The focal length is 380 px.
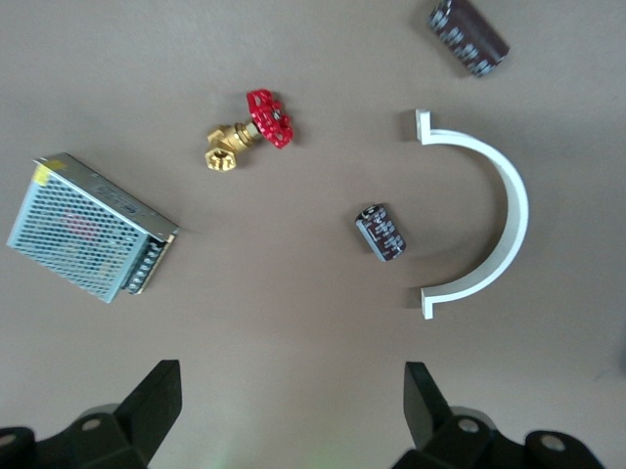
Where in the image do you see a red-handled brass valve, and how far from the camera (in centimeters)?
(259, 127), 29.5 centimeters

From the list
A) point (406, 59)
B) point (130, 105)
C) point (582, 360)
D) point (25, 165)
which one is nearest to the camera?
point (406, 59)

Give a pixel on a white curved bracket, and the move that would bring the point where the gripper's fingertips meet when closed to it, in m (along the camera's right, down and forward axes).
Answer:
(520, 215), offset (0.189, -0.083, 0.165)

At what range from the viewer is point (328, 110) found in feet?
1.086

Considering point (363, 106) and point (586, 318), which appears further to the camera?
point (586, 318)

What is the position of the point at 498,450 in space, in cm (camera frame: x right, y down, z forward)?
(4.8, 5.6, 9.9)

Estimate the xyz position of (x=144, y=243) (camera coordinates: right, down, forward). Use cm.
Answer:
(-16.5, 0.5, 36.2)

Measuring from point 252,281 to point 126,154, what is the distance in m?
0.175

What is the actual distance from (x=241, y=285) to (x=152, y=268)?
95mm

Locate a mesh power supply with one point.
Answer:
(93, 227)

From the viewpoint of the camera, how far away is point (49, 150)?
1.191ft

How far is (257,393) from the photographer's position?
465 millimetres

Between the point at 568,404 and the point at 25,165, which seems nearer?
the point at 25,165

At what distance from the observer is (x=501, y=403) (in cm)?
44.5

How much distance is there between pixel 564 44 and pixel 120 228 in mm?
411

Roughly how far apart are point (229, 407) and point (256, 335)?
0.401ft

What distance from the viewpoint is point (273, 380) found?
456mm

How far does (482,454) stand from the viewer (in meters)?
0.093

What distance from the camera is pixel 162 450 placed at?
520 mm

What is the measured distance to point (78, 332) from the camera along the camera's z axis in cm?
44.8
